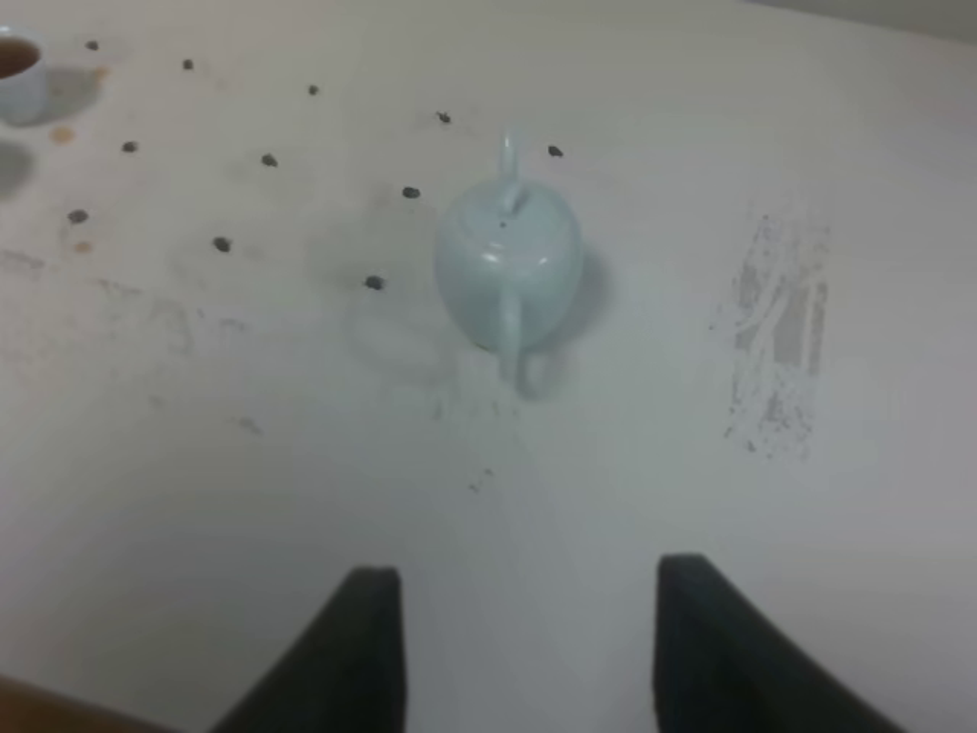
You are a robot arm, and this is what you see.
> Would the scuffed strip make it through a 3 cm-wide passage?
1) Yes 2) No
2)
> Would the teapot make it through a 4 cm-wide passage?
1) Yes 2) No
2)
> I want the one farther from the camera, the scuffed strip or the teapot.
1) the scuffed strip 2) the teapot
1)
